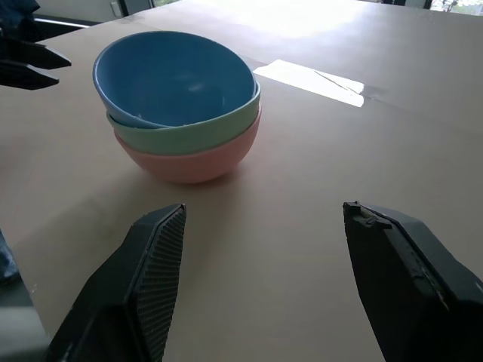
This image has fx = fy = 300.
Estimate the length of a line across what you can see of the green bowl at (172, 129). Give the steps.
Real span ≈ 10.8 cm
Opposite edges: (122, 139), (258, 112)
Apparent span = sqrt((258 - 122)^2 + (139 - 112)^2) = 139 px
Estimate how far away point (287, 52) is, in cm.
48.4
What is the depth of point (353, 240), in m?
0.091
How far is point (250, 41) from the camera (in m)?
0.537
